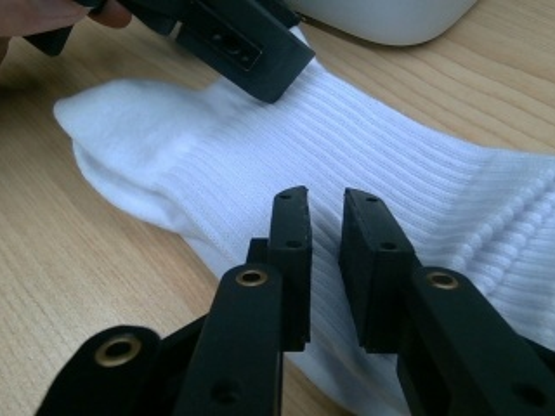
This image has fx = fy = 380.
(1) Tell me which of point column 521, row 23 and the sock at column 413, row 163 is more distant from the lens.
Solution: point column 521, row 23
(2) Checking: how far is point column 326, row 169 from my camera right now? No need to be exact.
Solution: approximately 12 centimetres
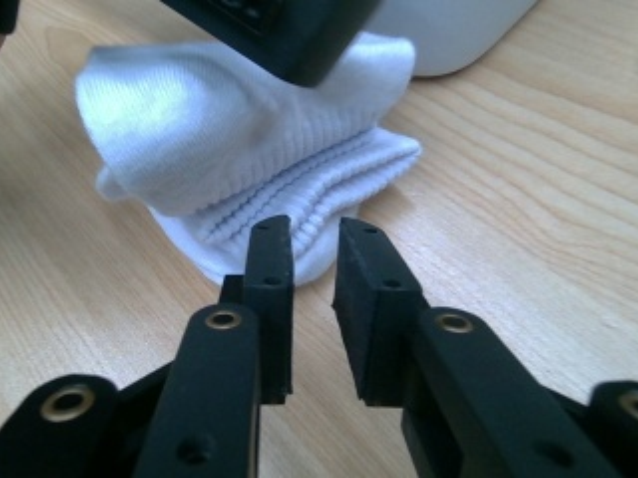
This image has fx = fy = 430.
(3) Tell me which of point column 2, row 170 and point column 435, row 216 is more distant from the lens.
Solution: point column 2, row 170
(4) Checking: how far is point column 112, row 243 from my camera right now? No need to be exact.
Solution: approximately 16 centimetres
